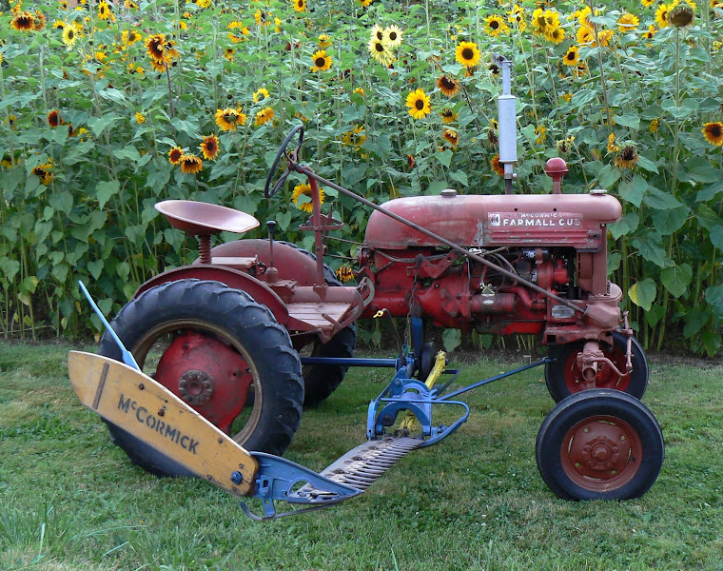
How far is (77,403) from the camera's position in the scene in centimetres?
474

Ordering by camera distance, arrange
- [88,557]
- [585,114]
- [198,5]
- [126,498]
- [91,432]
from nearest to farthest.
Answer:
[88,557] → [126,498] → [91,432] → [585,114] → [198,5]

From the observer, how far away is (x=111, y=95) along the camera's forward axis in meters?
5.30

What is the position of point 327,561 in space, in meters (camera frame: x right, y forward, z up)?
(-0.12, 2.79, -0.97)

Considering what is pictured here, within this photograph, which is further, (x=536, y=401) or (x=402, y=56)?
(x=402, y=56)

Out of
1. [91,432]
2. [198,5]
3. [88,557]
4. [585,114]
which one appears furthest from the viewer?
[198,5]

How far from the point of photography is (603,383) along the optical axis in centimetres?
416

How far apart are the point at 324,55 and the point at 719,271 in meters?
3.03

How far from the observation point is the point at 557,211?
3.74 m

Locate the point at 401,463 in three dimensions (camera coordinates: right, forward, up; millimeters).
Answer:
(190, 3748, -839)

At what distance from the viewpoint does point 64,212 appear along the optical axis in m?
5.72

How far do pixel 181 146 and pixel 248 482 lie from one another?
11.3ft

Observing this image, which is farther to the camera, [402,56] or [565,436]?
[402,56]

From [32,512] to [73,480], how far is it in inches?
20.6

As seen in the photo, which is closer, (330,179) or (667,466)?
(667,466)

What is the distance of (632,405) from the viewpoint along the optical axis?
3.16 metres

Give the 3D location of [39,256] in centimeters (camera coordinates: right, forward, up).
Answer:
(-231, 571, 21)

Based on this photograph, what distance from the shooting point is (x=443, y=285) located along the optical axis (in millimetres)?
3889

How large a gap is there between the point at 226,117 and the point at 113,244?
1.32m

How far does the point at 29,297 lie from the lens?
19.3 ft

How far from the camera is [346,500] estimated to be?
314cm

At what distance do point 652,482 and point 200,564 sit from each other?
180cm

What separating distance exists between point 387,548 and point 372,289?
4.76ft
